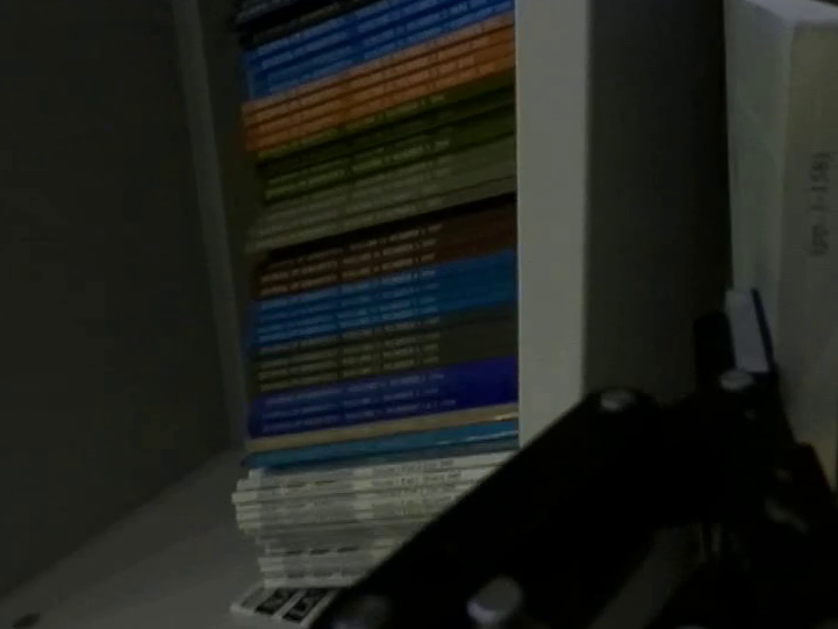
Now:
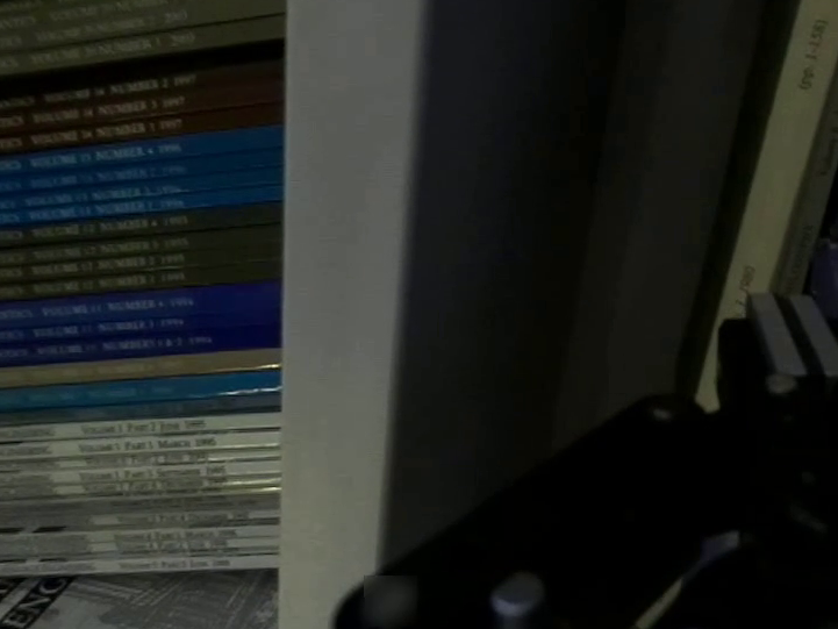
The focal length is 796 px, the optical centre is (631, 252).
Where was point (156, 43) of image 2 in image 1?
[417, 206]
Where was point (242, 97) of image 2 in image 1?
[471, 235]
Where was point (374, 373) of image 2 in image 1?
[569, 396]
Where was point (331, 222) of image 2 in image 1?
[542, 309]
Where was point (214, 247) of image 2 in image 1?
[456, 337]
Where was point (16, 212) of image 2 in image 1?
[333, 323]
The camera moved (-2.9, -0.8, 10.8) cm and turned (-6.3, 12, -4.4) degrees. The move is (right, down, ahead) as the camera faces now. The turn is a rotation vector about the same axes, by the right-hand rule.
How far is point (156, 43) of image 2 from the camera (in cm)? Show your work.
Match in image 1: (417, 206)
Lens distortion: small
With the camera's turn undone = (417, 206) rotated by (6.3, -12, 4.4) degrees = (228, 84)
Shift in x = 228 - 156 = 72 px
Pixels from centre = 228 - 631 = -403 px
Depth = (focal length * move right - pixels from centre * move ahead) / shift = (796 * (-2.9) - (-403) * 10.8) / 72 = (-2308.4 - (-4352.4)) / 72 = 2044 / 72 = 28.4 cm
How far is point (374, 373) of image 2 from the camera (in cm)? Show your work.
Match in image 1: (569, 396)
Lens distortion: small
With the camera's turn undone = (569, 396) rotated by (6.3, -12, 4.4) degrees = (390, 299)
Shift in y = 299 - 373 = -74 px
Pixels from centre = 299 - 252 = 47 px
Depth = (focal length * move down - pixels from centre * move ahead) / shift = (796 * (-0.8) - 47 * 10.8) / (-74) = (-636.8 - 507.6) / (-74) = -1144.4 / (-74) = 15.5 cm
